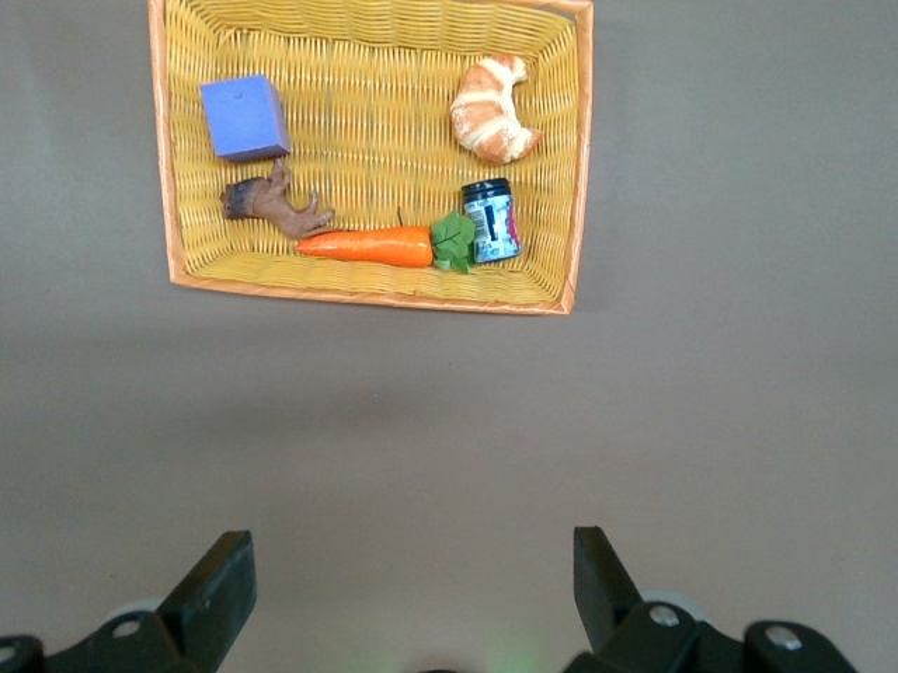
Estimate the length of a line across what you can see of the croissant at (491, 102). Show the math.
True size ≈ 9.6 cm
Edges: (481, 60), (505, 162)
Size in the image = √((505 − 481)² + (162 − 60)²) = 105 px
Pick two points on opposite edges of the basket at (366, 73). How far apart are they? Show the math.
True size ≈ 39.5 cm
Edges: (159, 157), (587, 157)
Size in the image = 587 − 159 = 428 px
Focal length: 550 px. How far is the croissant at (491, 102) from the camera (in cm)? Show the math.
Distance = focal length × true size / size in the image = 550 × 9.6 / 105 = 50.3 cm
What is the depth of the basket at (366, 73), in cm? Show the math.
Distance = focal length × true size / size in the image = 550 × 39.5 / 428 = 50.8 cm
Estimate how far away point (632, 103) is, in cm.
55.8
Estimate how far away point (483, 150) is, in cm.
53.1
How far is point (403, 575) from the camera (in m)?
0.645
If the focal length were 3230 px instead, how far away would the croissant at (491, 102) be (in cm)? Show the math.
Distance = focal length × true size / size in the image = 3230 × 9.6 / 105 = 295.3 cm
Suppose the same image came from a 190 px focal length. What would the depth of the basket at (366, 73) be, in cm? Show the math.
Distance = focal length × true size / size in the image = 190 × 39.5 / 428 = 17.5 cm
